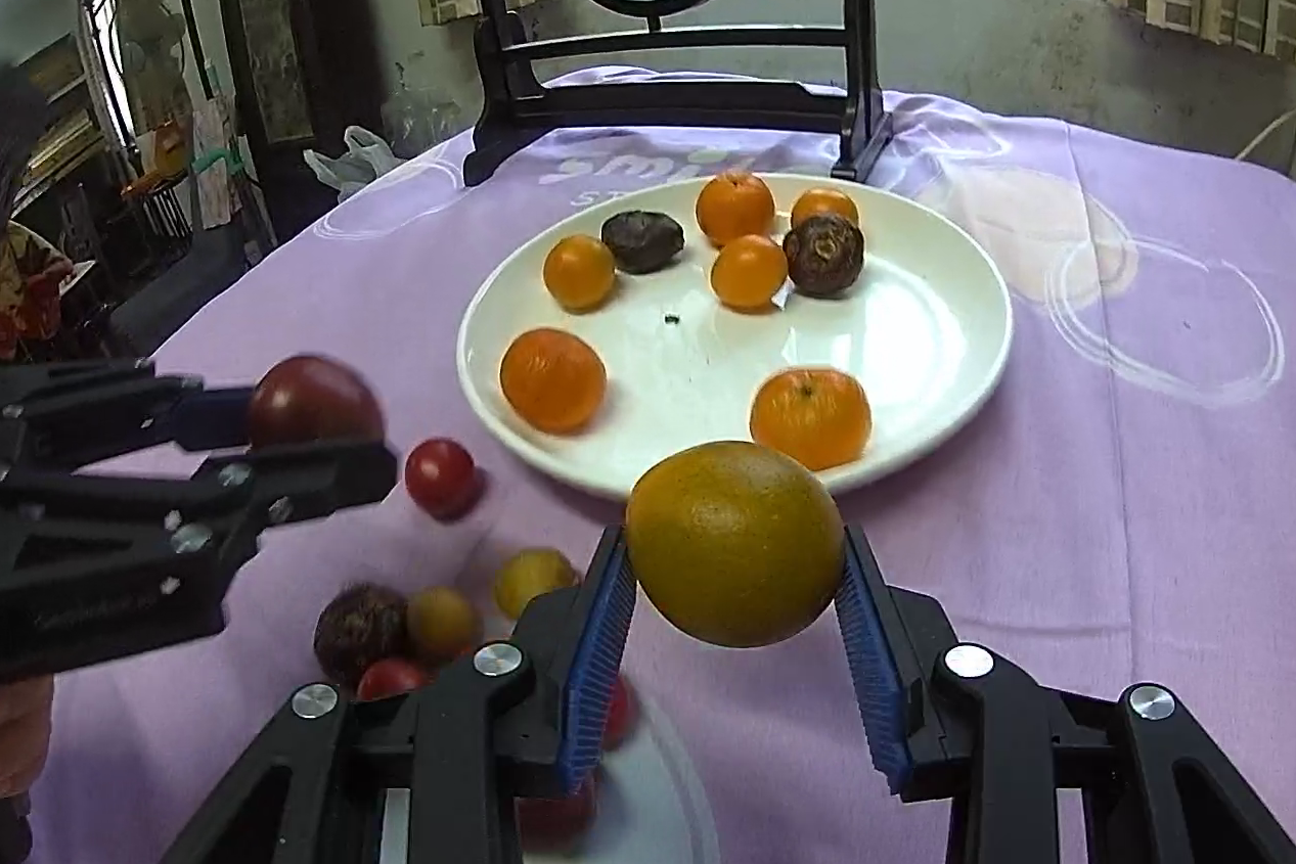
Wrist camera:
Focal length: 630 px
Turn the photo upside down with a half-turn. Is the plum then to the left or right of the greenish-orange citrus? right
If a function returns true when its first argument is nearer the camera, does `check(the dark wrinkled fruit at (362, 631), the greenish-orange citrus)` return true? no
Which side should I shove the plum from, left or right, so it slides out of the frame across the closer side edge? right
If the photo were rotated 90 degrees clockwise, which would be further right: the plum or the greenish-orange citrus? the plum
Would the left arm have the shorter reach to the dark wrinkled fruit at (362, 631), if arms stood at the photo's left and right edges? yes
In a Cartesian frame with y pointing up over the image, would subtracting the y of the plum from the y of the greenish-orange citrus give a negative or positive number? negative
